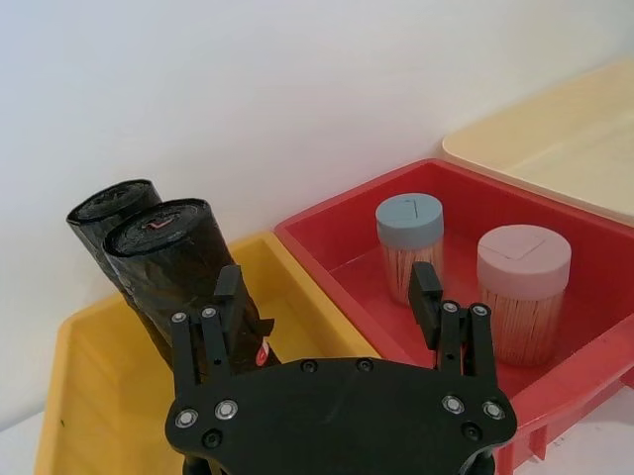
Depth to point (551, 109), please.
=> 47.0 cm.
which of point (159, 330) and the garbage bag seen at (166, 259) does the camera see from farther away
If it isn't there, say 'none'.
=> Point (159, 330).
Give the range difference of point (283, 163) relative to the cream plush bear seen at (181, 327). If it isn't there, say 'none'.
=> none
